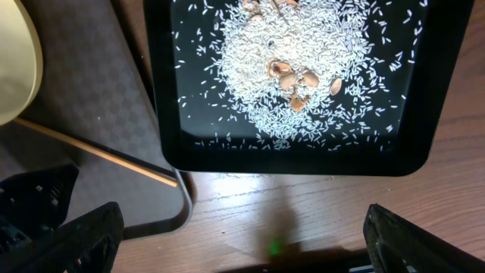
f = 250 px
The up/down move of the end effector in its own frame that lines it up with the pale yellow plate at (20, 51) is 4 centimetres up.
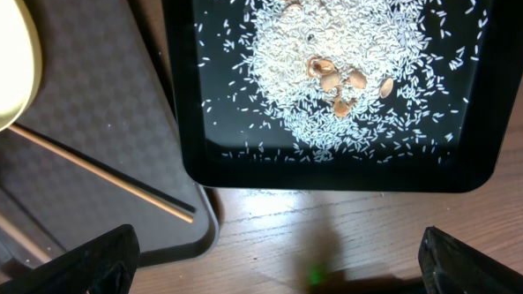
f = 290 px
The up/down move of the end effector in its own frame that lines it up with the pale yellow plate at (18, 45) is 5 centimetres up.
